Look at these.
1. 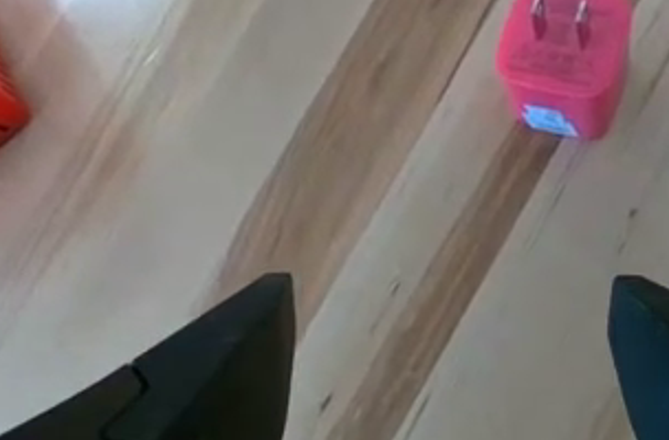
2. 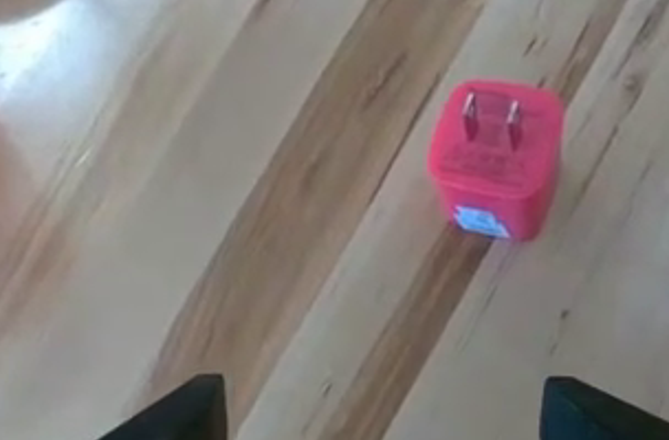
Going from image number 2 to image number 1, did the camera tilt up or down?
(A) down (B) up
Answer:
A
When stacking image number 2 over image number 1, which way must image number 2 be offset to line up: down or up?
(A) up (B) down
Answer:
A
